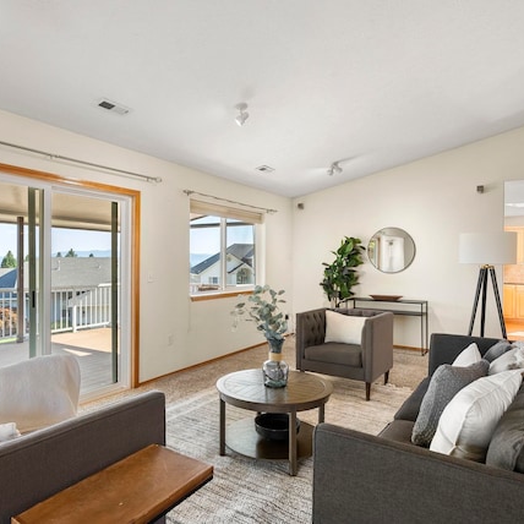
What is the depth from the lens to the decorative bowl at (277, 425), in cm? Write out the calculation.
Opposite edges: (254, 427), (300, 427)
Actual span parallel to the image plane ≈ 31.3 cm
Span in the image = 300 - 254 = 46 px
Focal length ≈ 410 px
Depth = focal length * actual span / span in the image = 410 * 31.3 / 46 = 279.0 cm
